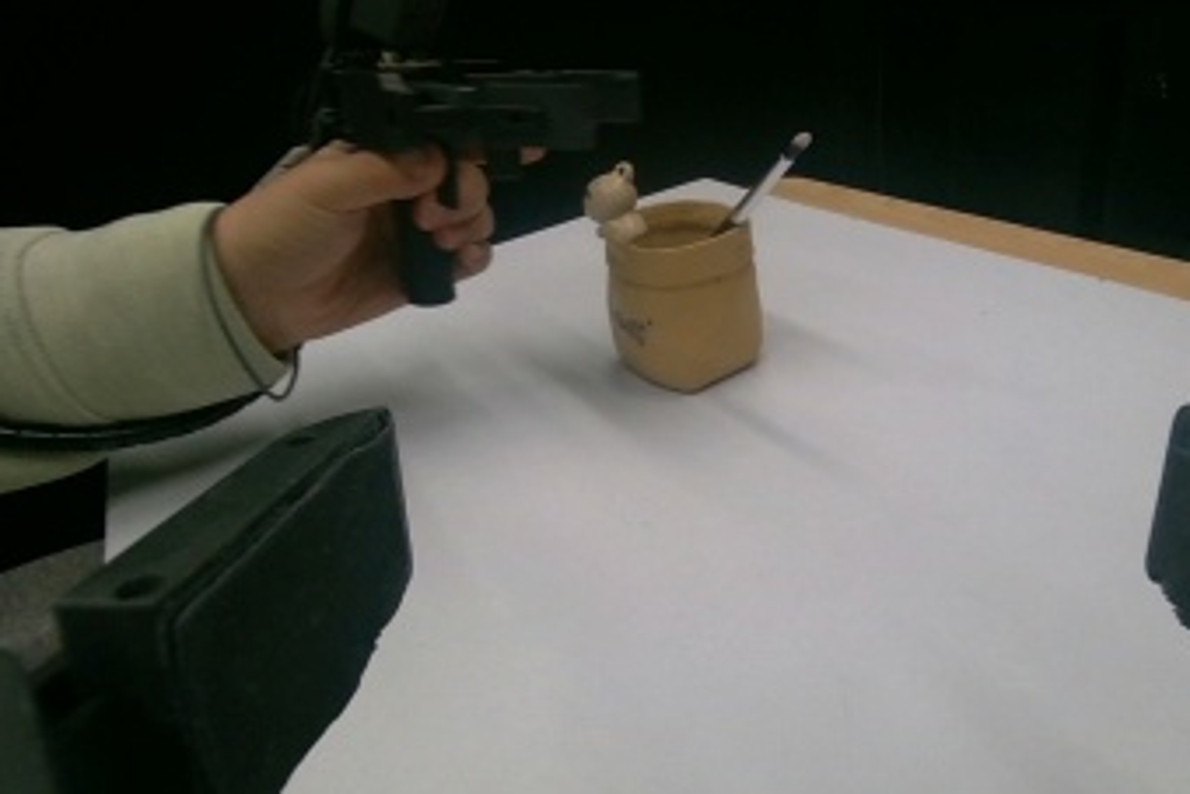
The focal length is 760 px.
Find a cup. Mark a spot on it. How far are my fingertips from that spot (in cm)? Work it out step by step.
Where the fingertips would meet: at (765, 425), depth ≈ 11.2 cm
Cup: at (684, 278), depth ≈ 35.8 cm
Ahead = object depth − fingertip depth = 35.8 − 11.2 = 24.6 cm
Right of the fingertips ≈ -1.9 cm
Down from the fingertips ≈ -5.5 cm
Straight-line distance = √(ahead² + right² + down²) = √(24.6² + (-1.9)² + (-5.5)²) = 25.3 cm
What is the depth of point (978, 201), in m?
1.58
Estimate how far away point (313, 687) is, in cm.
6.8
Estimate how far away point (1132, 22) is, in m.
1.28
